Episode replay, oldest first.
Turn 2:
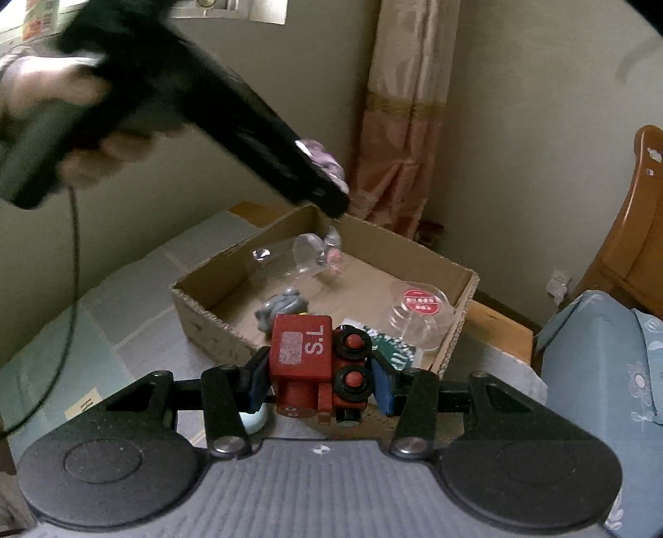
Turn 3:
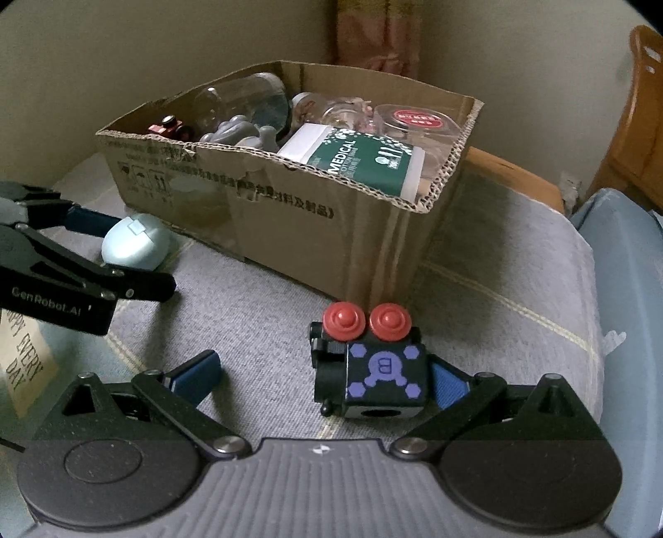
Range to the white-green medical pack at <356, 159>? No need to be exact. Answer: 6in
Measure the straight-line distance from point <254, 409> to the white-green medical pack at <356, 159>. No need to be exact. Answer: 6in
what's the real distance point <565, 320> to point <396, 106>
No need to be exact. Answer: 9in
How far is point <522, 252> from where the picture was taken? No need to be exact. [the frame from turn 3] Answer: 8in
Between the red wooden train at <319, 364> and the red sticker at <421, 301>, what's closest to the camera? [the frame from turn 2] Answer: the red wooden train
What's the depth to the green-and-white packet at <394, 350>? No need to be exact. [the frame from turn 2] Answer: 11in
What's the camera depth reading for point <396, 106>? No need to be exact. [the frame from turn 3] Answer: 9in
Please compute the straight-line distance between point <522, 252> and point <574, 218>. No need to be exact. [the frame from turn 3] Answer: 33in
